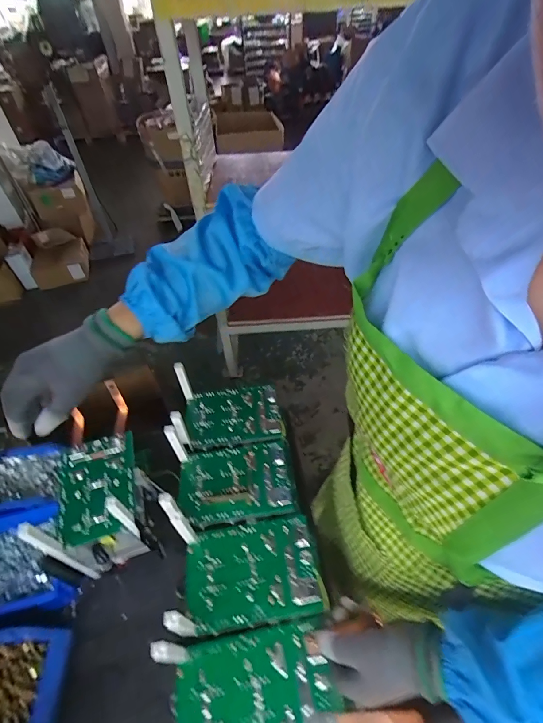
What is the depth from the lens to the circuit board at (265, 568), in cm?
44.9
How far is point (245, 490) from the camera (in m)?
0.520
